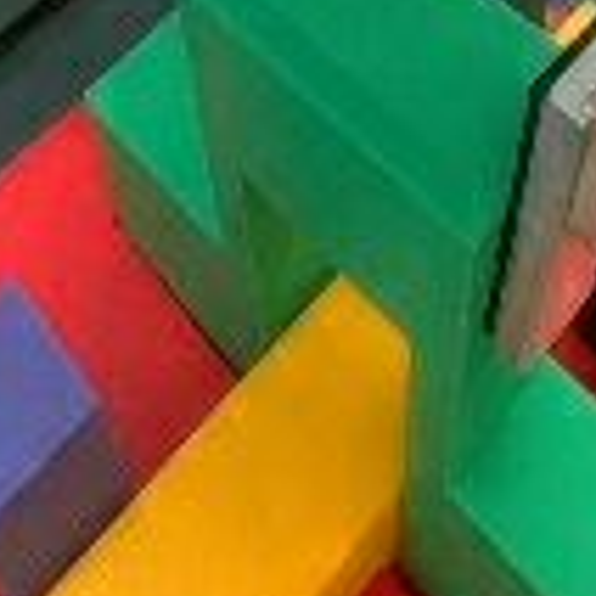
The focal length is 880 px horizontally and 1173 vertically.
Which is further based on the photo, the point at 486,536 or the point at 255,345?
the point at 255,345

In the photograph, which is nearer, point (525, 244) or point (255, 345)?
point (525, 244)

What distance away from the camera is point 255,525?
0.175 m

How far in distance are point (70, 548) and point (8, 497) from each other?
28 millimetres

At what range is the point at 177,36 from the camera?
8.49 inches

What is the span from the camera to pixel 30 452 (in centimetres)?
15.5

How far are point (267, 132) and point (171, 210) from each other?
6.0cm

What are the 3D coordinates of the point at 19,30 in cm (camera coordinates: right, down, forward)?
(-10.9, -7.8, 34.9)

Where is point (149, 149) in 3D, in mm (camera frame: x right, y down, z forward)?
(-33, -25, 200)

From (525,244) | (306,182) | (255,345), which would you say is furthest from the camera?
(255,345)

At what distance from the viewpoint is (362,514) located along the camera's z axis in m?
0.175

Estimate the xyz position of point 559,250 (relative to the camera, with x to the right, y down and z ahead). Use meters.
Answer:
(0.034, -0.005, 0.113)

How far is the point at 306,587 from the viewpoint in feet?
0.556

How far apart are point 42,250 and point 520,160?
159mm

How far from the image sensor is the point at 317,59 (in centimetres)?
13.1

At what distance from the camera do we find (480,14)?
13.3 centimetres

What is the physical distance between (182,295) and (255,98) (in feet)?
0.283

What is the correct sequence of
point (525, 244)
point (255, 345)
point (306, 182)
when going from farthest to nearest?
point (255, 345) → point (306, 182) → point (525, 244)

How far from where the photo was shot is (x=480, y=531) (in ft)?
0.516

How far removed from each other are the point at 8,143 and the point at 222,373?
0.481ft

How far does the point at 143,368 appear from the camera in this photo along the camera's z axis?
223 mm
